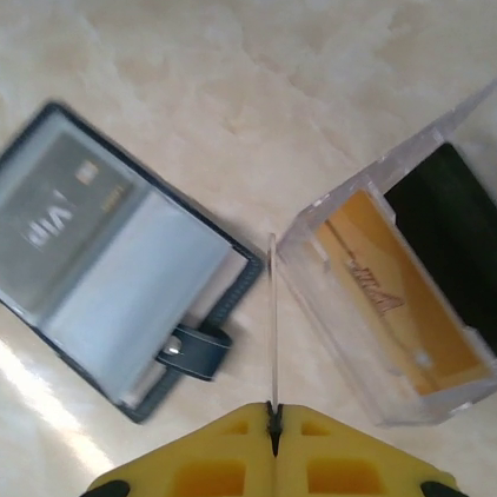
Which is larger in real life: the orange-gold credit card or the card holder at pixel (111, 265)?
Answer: the card holder
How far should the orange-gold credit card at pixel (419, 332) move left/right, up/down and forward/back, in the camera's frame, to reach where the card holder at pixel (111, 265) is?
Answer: 5.8 inches left, 1.1 inches up, 1.6 inches forward
